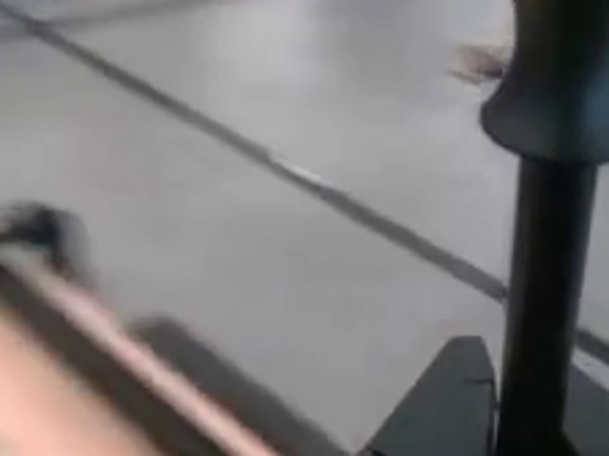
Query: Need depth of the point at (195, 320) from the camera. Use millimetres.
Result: ~2079 millimetres
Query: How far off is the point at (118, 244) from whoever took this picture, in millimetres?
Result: ~2326 millimetres
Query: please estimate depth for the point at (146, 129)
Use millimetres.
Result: ~2879 millimetres
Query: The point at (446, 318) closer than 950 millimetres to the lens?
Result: no
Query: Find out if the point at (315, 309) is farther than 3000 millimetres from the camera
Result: no
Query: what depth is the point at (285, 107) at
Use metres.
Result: ~3.092 metres
